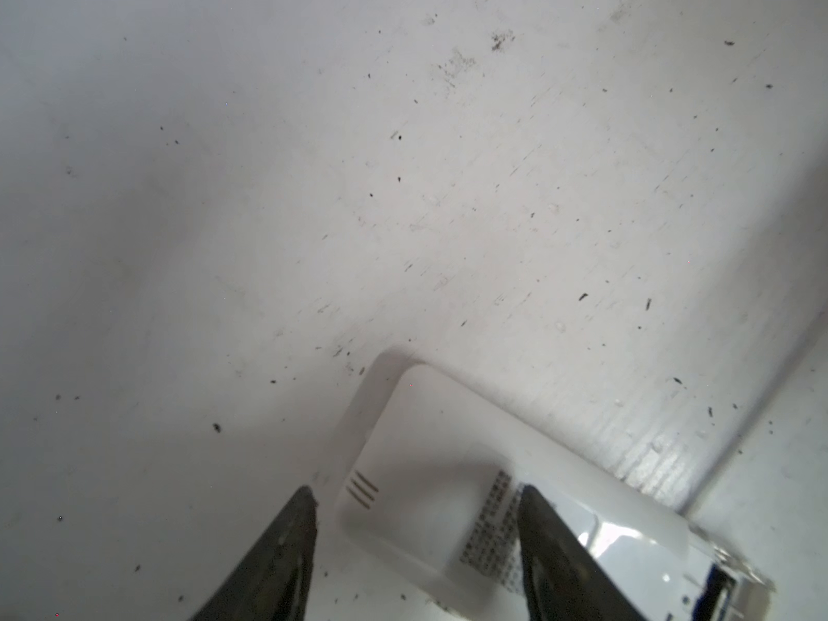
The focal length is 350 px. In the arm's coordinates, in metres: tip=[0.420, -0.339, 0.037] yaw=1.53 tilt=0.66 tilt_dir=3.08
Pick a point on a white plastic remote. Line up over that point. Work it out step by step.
White plastic remote: pixel (431, 446)
Spot straight below the gripper: (410, 497)
Error right in the picture: about 0.007 m
Error up in the picture: about 0.012 m
Picture right, in the arm's axes = (cos(yaw), sin(yaw)) = (cos(1.53), sin(1.53)) = (0.041, 0.999)
Picture up, in the arm's axes = (-sin(yaw), cos(yaw)) = (-0.999, 0.041)
Move = error right * picture right + error up * picture up = 0.007 * (0.041, 0.999) + 0.012 * (-0.999, 0.041) = (-0.012, 0.007) m
Goal = tip + move = (0.420, -0.339) + (-0.012, 0.007) = (0.408, -0.332) m
Length of the move = sqrt((-0.012)^2 + 0.007^2) = 0.014 m
Lined up to begin with (within 0.02 m)? 0.014 < 0.02, so yes
